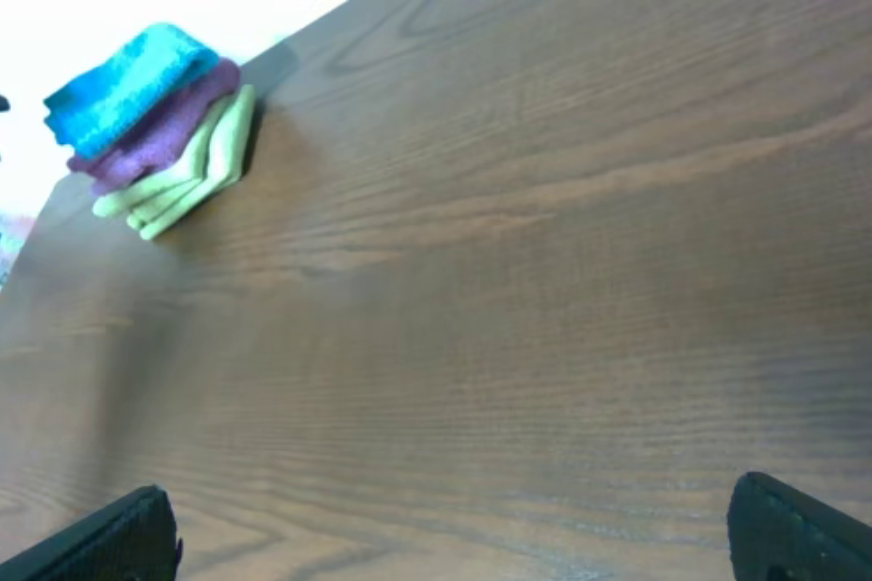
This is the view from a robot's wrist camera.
Q1. Quick question, how long is the cloth at (104, 99) in cm? Roughly is fine. Reply in plain English.
A1. 16 cm or so.

